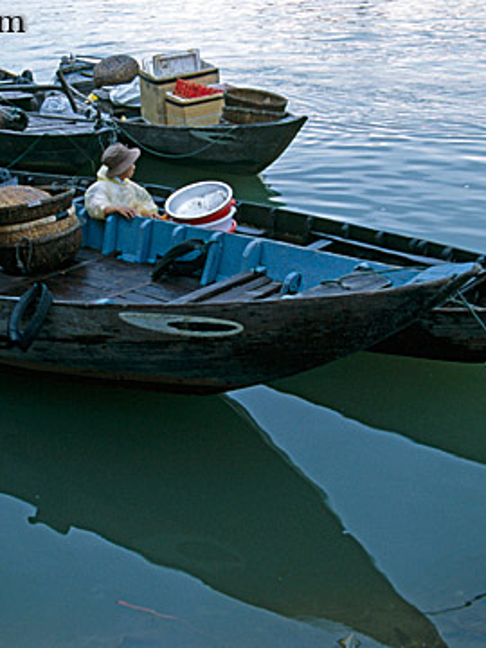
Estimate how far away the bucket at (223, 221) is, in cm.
734.4
